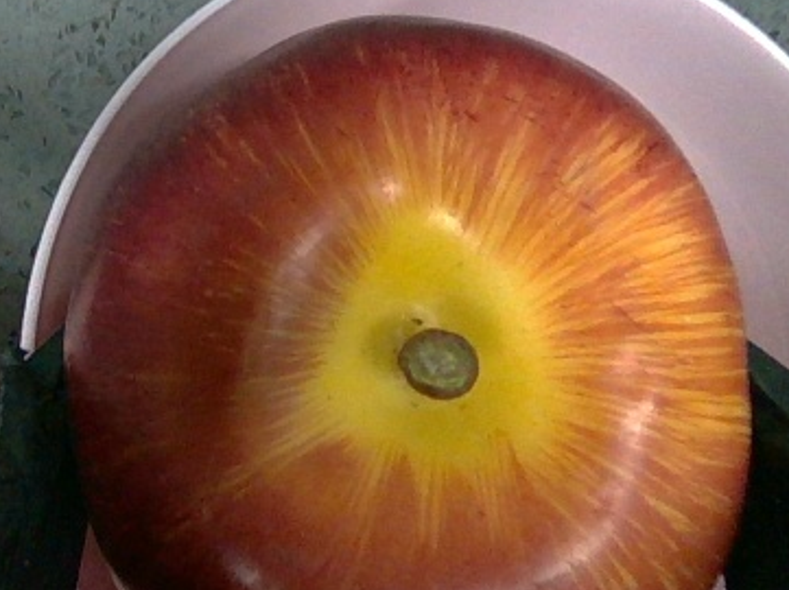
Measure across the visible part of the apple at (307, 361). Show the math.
Real size ≈ 6.3 cm
Opposite edges: (66, 361), (744, 361)
Size in pixels = 744 - 66 = 678 px
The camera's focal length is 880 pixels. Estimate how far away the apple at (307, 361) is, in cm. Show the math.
Depth = focal length · real size / size in pixels = 880 · 6.3 / 678 = 8.2 cm
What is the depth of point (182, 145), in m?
0.08
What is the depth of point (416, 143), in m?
0.08
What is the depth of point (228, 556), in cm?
7.3
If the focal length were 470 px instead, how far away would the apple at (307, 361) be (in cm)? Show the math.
Depth = focal length · real size / size in pixels = 470 · 6.3 / 678 = 4.4 cm
